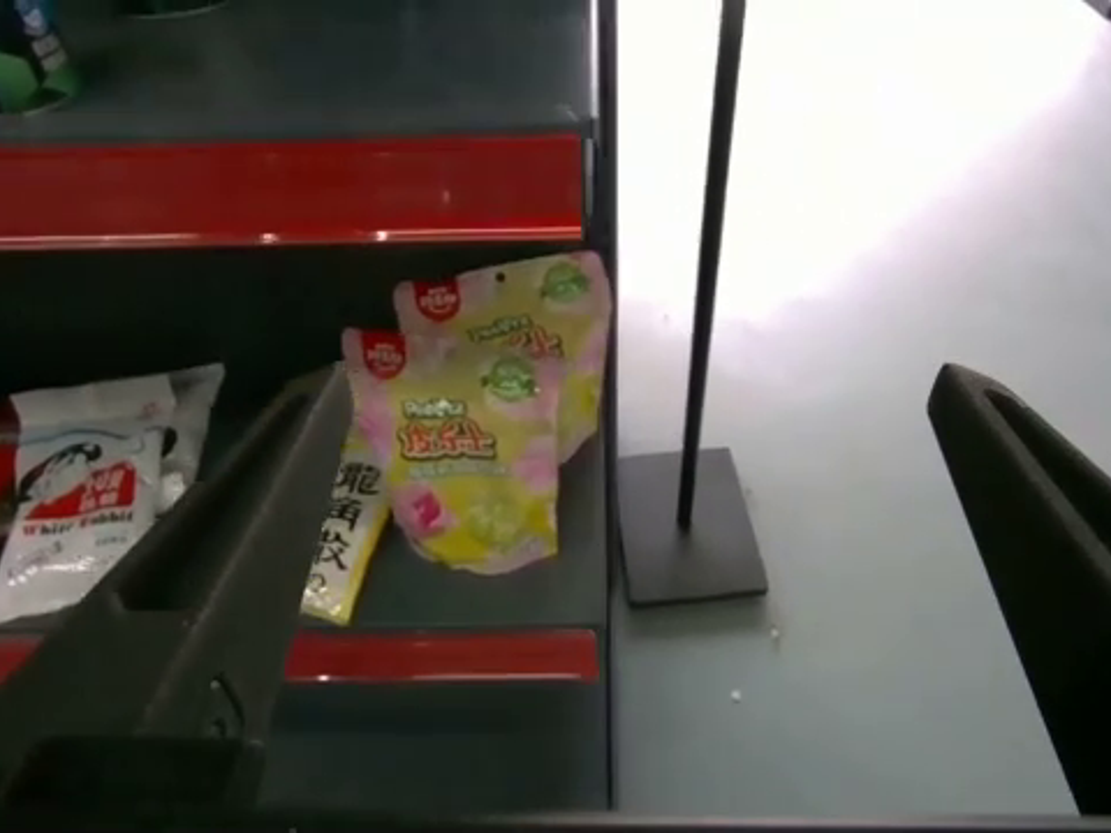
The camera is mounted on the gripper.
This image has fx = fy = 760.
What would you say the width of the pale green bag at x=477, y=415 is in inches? 5.8 in
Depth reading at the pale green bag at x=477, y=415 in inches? 22.1 in
